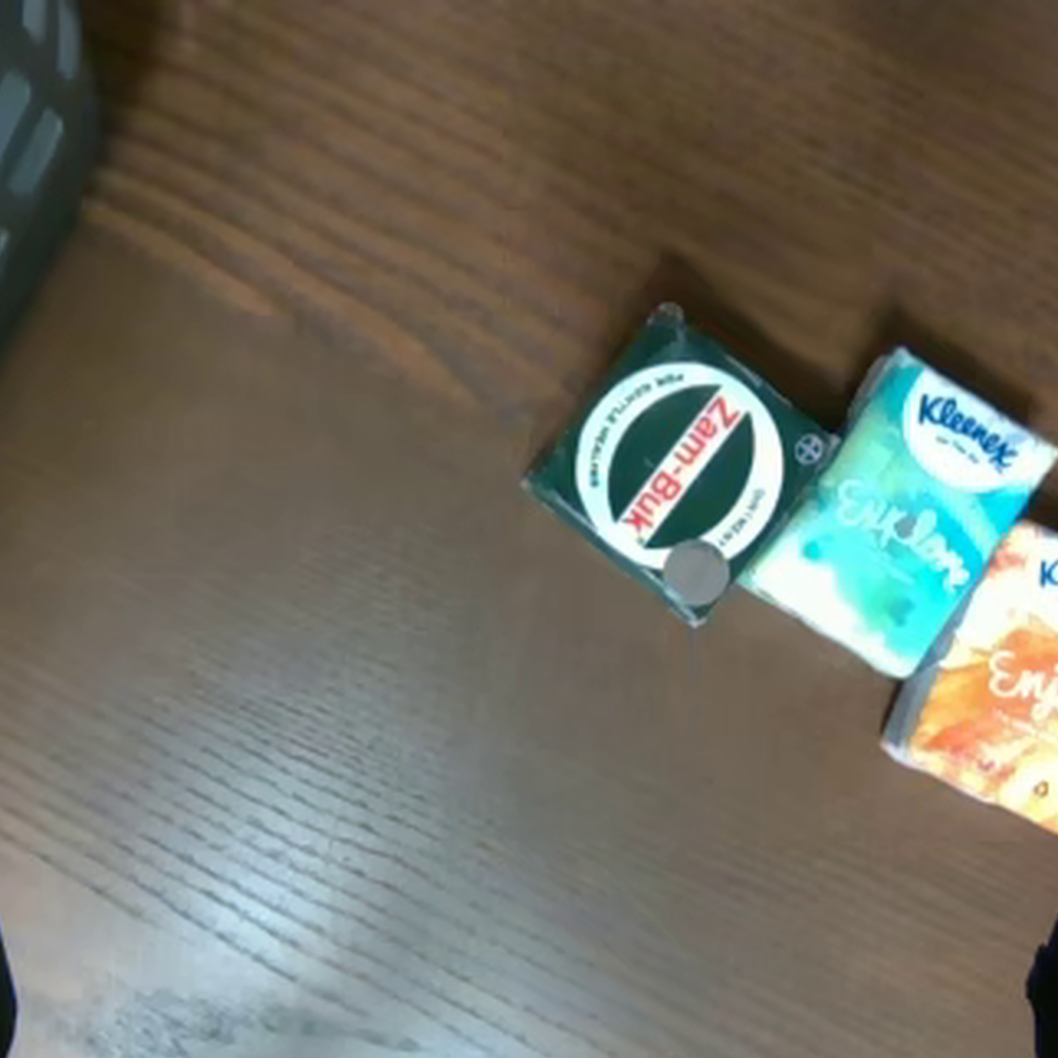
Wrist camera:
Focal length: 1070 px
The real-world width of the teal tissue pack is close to 0.05 meters.
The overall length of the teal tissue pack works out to 0.07 meters.
